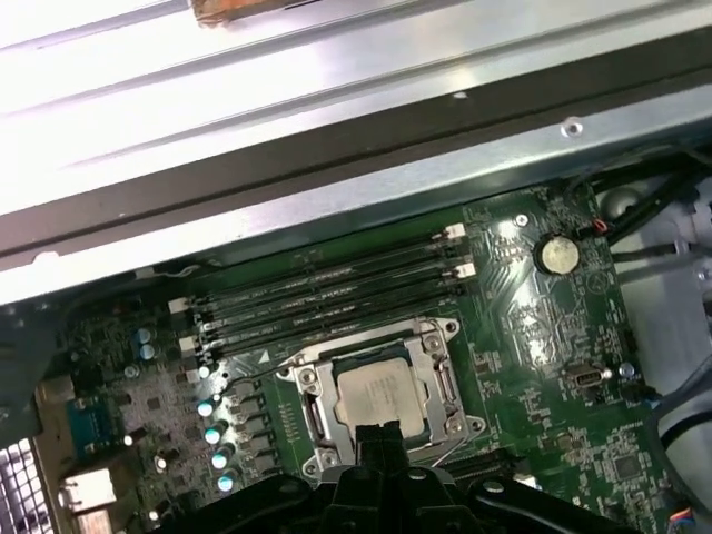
Say the depth of the point at (674,200). Report lengths in cm. Tell me briefly.
Around 25.7 centimeters.
depth check: the point at (634,308) vs the point at (29,418), which is farther
Answer in a sentence.
It's the point at (634,308).
What distance separates the point at (681,102) from the camera? Report lengths in cm. Answer in a sentence.
I'd say 9.1 centimeters.
